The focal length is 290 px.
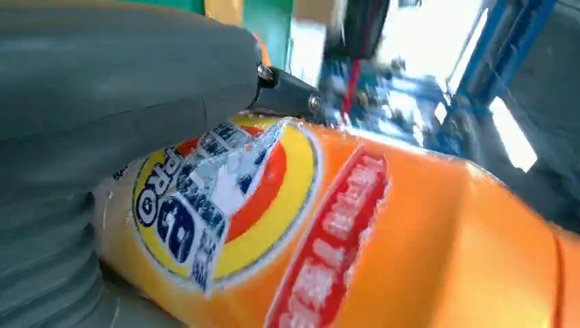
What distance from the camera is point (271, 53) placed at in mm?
746
